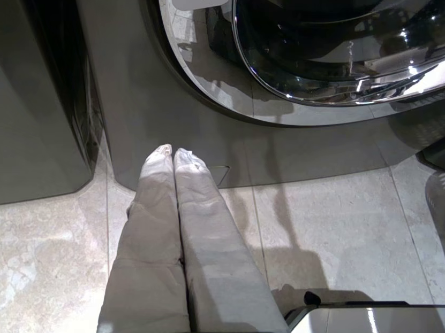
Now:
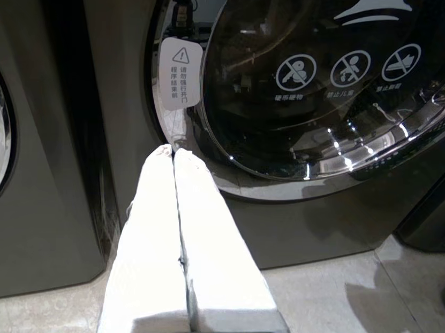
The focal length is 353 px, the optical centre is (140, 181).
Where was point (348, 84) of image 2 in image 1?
out of view
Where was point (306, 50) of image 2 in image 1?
out of view
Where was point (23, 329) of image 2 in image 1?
[5, 241]
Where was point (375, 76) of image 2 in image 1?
out of view
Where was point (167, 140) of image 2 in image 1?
[172, 51]
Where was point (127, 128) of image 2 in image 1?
[115, 29]
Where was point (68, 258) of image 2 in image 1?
[47, 174]
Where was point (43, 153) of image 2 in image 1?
out of view
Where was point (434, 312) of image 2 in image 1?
[435, 236]
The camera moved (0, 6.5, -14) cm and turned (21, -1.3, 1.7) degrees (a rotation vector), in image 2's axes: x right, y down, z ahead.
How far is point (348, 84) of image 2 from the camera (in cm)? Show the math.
Same point in image 1: out of view, so can't triangulate
Depth by eye: about 50.2 cm
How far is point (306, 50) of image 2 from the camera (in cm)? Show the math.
Same point in image 1: out of view, so can't triangulate
Depth by eye: about 46.1 cm
